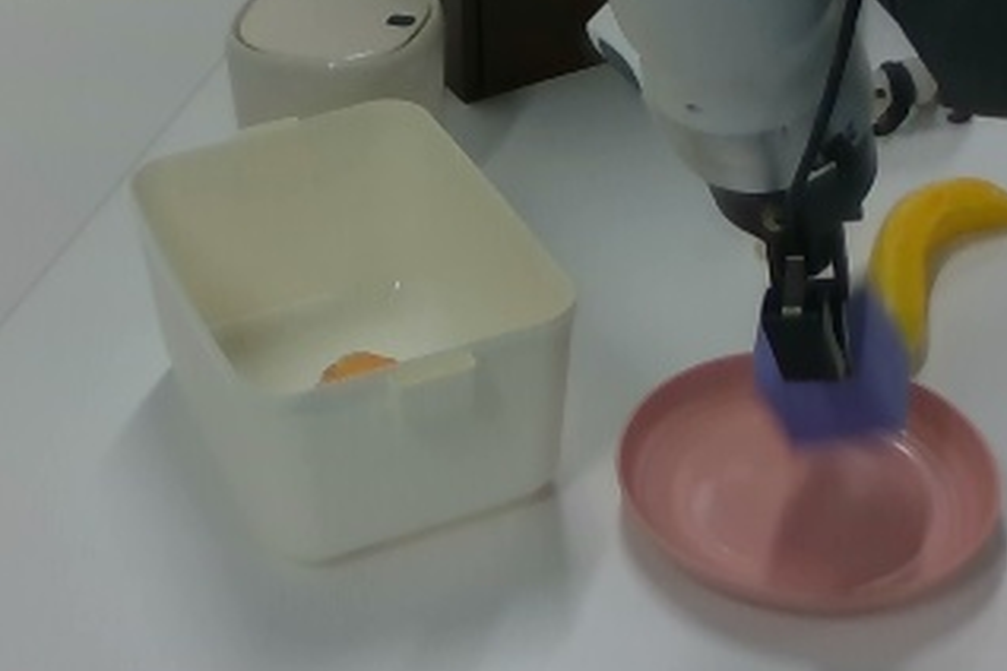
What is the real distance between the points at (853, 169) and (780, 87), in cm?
9.4
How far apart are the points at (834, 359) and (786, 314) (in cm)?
4.6
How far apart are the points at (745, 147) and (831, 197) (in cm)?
7.2
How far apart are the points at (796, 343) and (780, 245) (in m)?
0.048
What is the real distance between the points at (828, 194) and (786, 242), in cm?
3.5
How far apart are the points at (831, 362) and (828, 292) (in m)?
0.034
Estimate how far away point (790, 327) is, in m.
0.850
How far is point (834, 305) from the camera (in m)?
0.885
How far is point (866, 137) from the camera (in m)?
0.824
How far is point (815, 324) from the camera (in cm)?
84.4
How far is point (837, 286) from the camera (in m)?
0.880
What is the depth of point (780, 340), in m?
0.860
